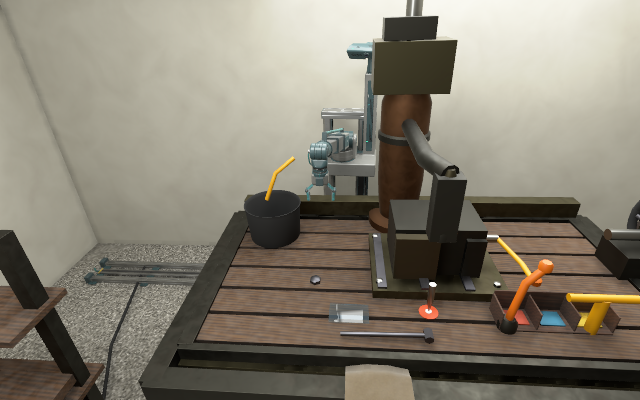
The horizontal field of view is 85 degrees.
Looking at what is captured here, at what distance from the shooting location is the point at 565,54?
2330mm

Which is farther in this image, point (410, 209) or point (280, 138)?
point (280, 138)

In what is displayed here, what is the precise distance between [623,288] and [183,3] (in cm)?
292.2

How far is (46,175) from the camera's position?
284.7 centimetres

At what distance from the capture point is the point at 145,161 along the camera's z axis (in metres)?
2.963

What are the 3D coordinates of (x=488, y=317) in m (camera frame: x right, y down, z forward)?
(0.665, 0.464, 1.389)

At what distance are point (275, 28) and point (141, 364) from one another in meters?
2.365

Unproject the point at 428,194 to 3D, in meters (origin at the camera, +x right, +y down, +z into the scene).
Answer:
(0.895, -0.045, 2.901)

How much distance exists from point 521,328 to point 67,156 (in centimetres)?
346.7

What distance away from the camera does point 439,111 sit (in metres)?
2.572

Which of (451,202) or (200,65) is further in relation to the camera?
(200,65)

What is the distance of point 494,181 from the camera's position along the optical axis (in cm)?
280.0

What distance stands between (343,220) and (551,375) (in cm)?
117.7

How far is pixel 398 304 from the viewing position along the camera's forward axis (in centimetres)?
146.5

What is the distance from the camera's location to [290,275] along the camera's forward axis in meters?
1.647

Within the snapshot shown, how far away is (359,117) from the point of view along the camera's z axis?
2.345 m

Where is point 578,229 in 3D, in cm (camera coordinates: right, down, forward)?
(138.3, 15.8, 188.2)

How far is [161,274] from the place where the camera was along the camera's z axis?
295.2 centimetres

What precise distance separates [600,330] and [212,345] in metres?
1.442

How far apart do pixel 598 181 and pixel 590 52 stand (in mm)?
1003

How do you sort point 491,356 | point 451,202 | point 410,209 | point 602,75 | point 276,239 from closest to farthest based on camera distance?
point 451,202 < point 491,356 < point 410,209 < point 276,239 < point 602,75

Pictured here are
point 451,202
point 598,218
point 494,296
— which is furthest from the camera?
point 598,218
